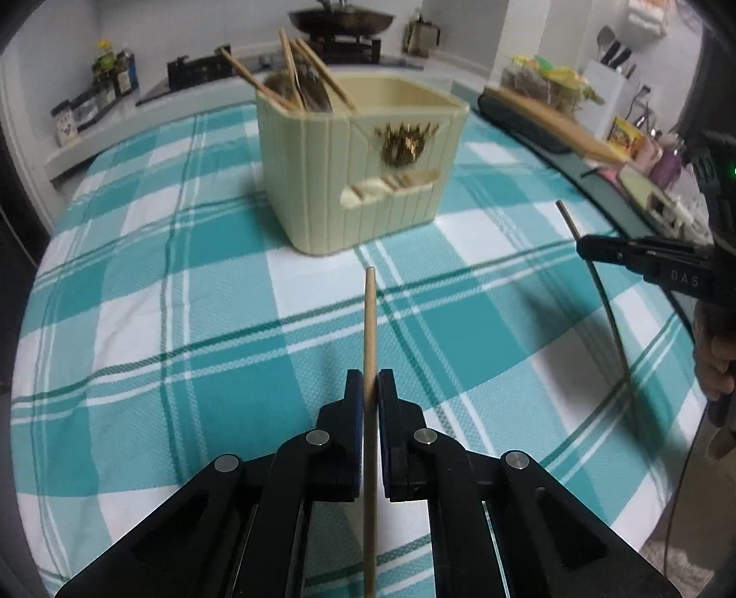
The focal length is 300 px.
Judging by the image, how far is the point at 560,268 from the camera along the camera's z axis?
11.12 inches

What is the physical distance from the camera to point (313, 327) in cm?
21.2

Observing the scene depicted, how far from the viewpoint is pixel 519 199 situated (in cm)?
35.5

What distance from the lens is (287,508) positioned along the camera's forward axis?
0.151ft

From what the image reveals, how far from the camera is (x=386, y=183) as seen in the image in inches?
8.74

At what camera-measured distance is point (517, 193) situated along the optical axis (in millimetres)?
364

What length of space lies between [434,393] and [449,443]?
12.7 centimetres

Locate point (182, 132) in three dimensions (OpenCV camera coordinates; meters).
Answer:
(-0.344, -0.312, 0.407)

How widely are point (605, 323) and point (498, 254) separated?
0.147 m

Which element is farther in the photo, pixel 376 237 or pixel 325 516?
pixel 376 237

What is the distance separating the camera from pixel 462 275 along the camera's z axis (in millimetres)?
257

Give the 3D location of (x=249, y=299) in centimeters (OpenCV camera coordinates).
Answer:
(-9.3, 0.0, 22.0)

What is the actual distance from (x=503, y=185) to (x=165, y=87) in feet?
2.687

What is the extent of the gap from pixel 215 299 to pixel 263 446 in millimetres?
122

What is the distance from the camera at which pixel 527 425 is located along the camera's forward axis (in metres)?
0.179

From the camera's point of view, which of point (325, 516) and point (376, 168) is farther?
point (376, 168)

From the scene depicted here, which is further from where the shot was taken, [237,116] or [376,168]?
[237,116]
